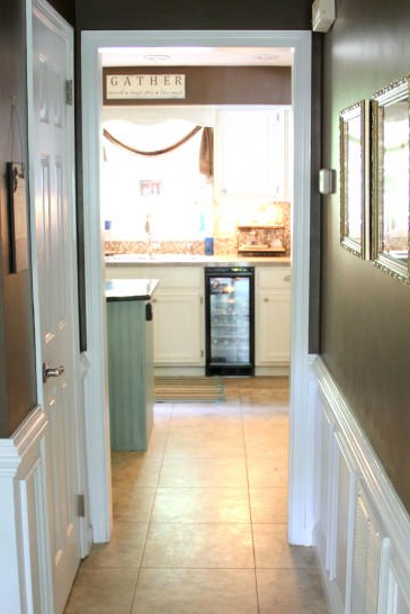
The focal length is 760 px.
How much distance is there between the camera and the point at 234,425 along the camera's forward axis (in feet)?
16.6

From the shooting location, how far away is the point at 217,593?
301 cm

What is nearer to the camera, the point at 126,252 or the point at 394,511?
the point at 394,511

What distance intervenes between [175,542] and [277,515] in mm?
563

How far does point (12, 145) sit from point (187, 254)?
15.3ft

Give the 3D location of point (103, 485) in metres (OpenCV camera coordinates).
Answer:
(-0.46, 0.80, 3.41)

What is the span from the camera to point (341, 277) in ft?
8.63

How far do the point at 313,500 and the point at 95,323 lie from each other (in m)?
1.24

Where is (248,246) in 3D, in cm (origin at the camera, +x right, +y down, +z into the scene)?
(39, -54, 672)

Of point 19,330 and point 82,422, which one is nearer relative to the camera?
point 19,330

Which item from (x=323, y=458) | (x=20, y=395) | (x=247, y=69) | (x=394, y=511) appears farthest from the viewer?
(x=247, y=69)

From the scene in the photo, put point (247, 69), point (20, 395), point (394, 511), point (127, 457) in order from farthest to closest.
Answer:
point (247, 69)
point (127, 457)
point (20, 395)
point (394, 511)

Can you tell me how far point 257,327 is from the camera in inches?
245

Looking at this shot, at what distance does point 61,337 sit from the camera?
9.47ft

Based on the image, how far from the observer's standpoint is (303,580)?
3.10m

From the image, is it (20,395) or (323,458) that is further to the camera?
(323,458)

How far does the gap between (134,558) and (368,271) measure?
6.00 feet

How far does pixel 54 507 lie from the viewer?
2745mm

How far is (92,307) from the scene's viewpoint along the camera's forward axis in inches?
128

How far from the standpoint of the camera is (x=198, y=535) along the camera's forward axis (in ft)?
11.4

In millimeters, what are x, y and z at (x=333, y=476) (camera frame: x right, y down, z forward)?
(470, 617, 2772)

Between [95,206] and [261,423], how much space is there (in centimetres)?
243

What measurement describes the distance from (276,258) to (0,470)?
14.7 ft
